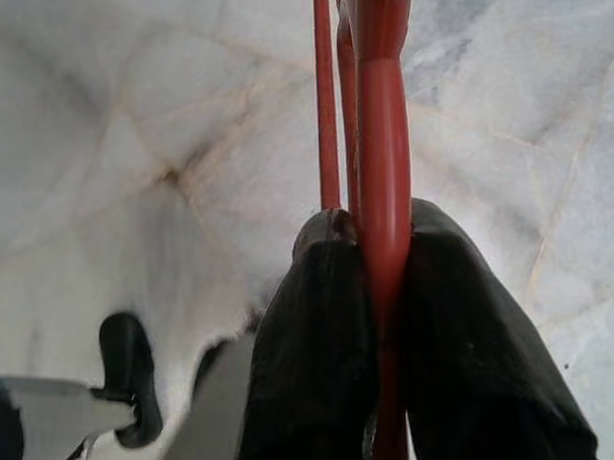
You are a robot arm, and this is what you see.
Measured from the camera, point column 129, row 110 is 66.4 cm away.
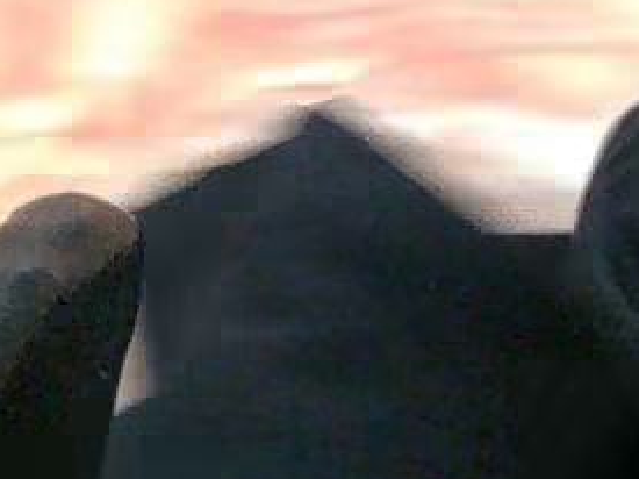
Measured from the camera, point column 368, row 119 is 26.2 cm away.
